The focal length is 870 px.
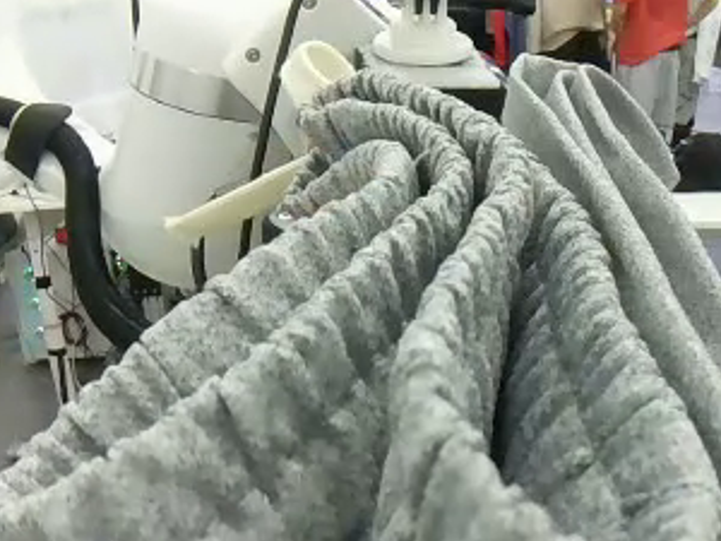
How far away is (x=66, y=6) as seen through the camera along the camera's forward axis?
2.45 metres

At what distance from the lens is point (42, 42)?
2.48 m

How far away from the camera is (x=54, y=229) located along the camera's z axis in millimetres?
2451

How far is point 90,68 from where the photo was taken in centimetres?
251.7
